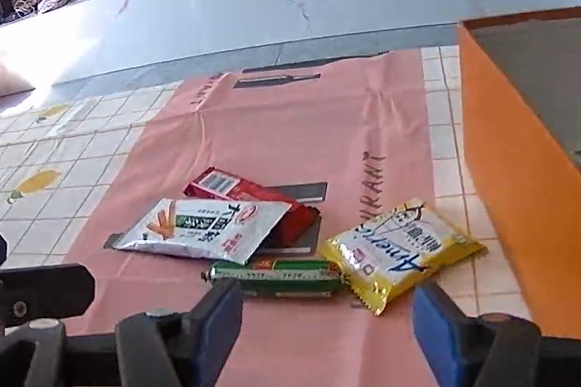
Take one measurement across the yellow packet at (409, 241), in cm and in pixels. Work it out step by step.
Real size ≈ 7.4 cm
Endpoints: (348, 280), (445, 220)
Size in pixels = √((445 - 348)² + (280 - 220)²) = 114 px
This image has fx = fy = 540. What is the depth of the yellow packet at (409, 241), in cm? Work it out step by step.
Distance = focal length × real size / size in pixels = 540 × 7.4 / 114 = 35.1 cm
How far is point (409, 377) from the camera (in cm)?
26.3
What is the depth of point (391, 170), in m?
0.418
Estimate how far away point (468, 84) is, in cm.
35.2
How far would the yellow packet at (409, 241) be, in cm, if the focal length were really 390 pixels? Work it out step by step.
Distance = focal length × real size / size in pixels = 390 × 7.4 / 114 = 25.3 cm
